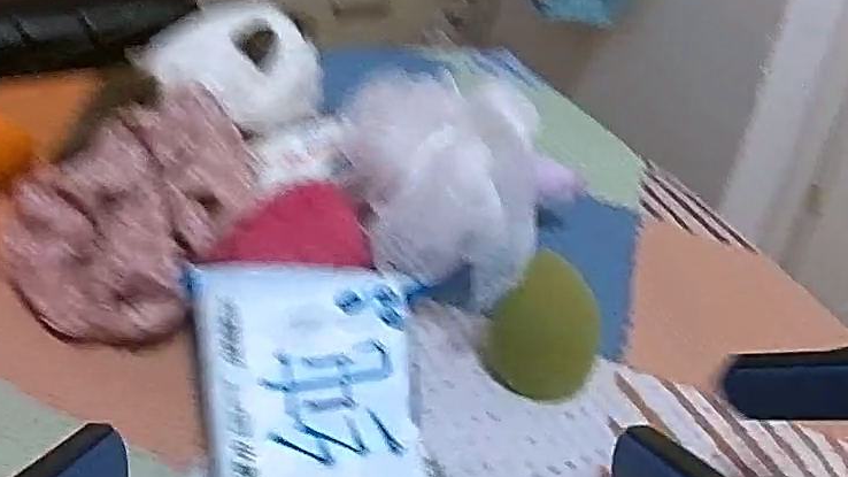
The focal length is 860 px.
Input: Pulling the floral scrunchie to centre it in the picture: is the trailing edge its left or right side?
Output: Left.
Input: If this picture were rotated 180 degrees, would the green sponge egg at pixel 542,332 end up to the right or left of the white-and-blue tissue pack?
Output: Left.
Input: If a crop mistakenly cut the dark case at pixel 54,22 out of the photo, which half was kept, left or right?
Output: Right.
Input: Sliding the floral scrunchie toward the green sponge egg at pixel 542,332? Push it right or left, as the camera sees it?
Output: Right.
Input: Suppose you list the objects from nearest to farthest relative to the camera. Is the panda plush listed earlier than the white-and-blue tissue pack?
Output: No.
